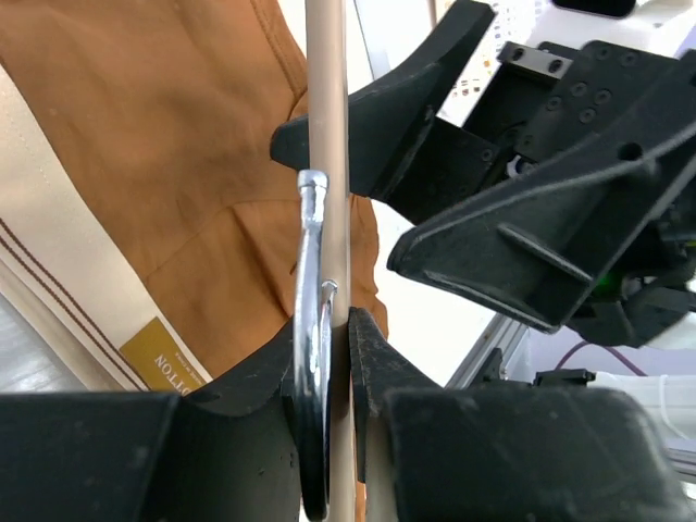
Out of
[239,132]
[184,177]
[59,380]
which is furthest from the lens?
[239,132]

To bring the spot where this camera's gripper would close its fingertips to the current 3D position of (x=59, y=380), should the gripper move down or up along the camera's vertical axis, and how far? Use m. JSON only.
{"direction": "down", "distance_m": 0.026}

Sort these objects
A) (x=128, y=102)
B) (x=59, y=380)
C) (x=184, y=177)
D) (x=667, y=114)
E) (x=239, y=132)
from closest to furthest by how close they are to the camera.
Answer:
(x=667, y=114)
(x=59, y=380)
(x=128, y=102)
(x=184, y=177)
(x=239, y=132)

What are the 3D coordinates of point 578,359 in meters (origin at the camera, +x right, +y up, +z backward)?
(0.410, -0.167, -0.762)

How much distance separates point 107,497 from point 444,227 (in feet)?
0.328

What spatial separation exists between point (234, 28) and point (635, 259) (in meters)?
0.222

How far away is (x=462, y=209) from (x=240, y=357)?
0.495 feet

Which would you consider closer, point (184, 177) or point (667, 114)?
point (667, 114)

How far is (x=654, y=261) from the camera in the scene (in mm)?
162

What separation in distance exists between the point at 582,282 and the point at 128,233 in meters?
0.178

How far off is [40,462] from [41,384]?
154 millimetres

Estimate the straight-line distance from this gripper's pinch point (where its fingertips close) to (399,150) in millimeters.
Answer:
90

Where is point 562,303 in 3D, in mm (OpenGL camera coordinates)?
(75, -13, -149)

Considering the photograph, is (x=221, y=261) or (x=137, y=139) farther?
(x=221, y=261)

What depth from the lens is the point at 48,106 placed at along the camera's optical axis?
0.507 ft

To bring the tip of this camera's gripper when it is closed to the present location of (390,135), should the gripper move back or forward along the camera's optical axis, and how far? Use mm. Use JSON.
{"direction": "forward", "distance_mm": 40}

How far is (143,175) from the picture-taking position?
0.183 meters

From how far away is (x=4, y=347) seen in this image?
0.144 m

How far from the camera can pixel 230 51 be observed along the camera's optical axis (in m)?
0.223

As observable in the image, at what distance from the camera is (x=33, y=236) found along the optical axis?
151 mm

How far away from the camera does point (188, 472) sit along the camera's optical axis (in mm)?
42

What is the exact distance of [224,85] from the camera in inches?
8.65

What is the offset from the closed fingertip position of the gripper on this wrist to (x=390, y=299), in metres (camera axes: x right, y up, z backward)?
(0.040, -0.012, -0.220)

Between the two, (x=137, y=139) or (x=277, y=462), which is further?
(x=137, y=139)

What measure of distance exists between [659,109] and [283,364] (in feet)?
0.461

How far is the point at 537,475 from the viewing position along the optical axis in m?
0.030

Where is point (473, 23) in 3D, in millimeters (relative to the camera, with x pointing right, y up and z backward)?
(54, 108, -188)
